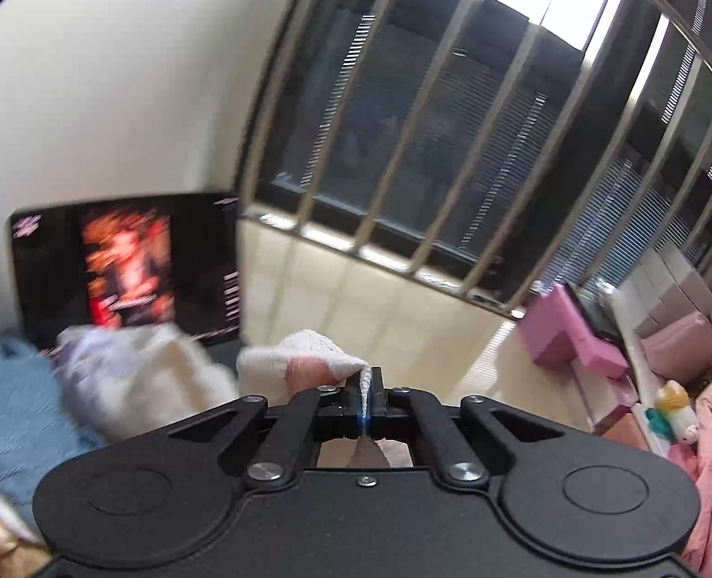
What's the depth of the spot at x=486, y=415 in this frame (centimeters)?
It's roughly 8.2cm from the lens.
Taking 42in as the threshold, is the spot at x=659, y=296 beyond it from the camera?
No
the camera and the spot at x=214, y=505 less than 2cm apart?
No
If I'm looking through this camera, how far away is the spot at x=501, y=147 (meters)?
Approximately 0.603m.
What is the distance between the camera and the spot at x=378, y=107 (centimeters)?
About 58.6cm from the camera.
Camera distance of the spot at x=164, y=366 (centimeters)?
Depth: 22.9cm.
